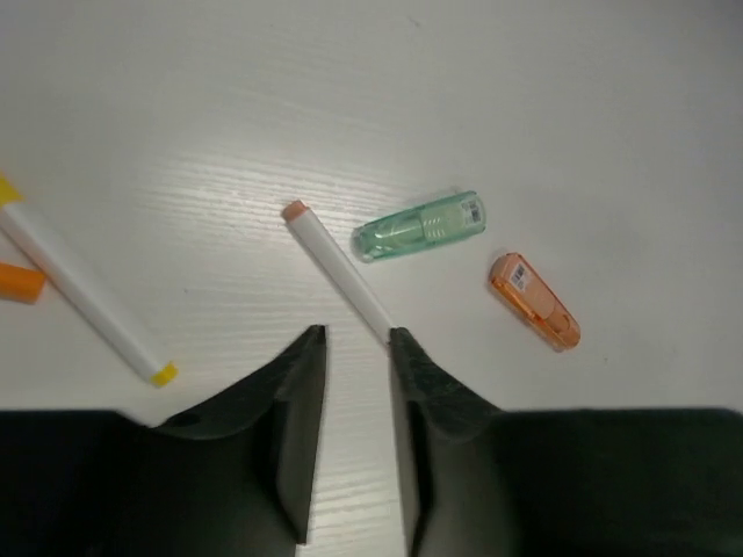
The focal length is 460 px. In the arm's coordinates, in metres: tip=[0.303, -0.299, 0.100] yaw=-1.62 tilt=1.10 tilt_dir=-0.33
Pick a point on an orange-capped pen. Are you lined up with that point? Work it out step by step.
Orange-capped pen: at (21, 284)
Spot straight below the gripper: (279, 338)
Error right in the image ≈ -0.104 m
Error up in the image ≈ 0.020 m
Image right, in the arm's axes = (cos(yaw), sin(yaw)) = (cos(-1.62), sin(-1.62)) = (-0.049, -0.999)
Image up, in the arm's axes = (-sin(yaw), cos(yaw)) = (0.999, -0.049)
Move = error right × image right + error up × image up = -0.104 × (-0.049, -0.999) + 0.020 × (0.999, -0.049) = (0.025, 0.103) m
Goal = tip + move = (0.303, -0.299) + (0.025, 0.103) = (0.328, -0.196) m
Length of the move = √(0.025² + 0.103²) = 0.106 m
Lined up (within 0.02 m)? 0.106 ≥ 0.02, so no
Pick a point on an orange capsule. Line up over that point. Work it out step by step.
Orange capsule: at (514, 277)
Spot straight below the gripper: (279, 338)
Error right in the image ≈ 0.146 m
Error up in the image ≈ 0.038 m
Image right, in the arm's axes = (cos(yaw), sin(yaw)) = (cos(-1.62), sin(-1.62)) = (-0.049, -0.999)
Image up, in the arm's axes = (-sin(yaw), cos(yaw)) = (0.999, -0.049)
Move = error right × image right + error up × image up = 0.146 × (-0.049, -0.999) + 0.038 × (0.999, -0.049) = (0.031, -0.148) m
Goal = tip + move = (0.303, -0.299) + (0.031, -0.148) = (0.334, -0.447) m
Length of the move = √(0.031² + (-0.148)²) = 0.151 m
Lined up before the move (within 0.02 m)? 0.151 ≥ 0.02, so no
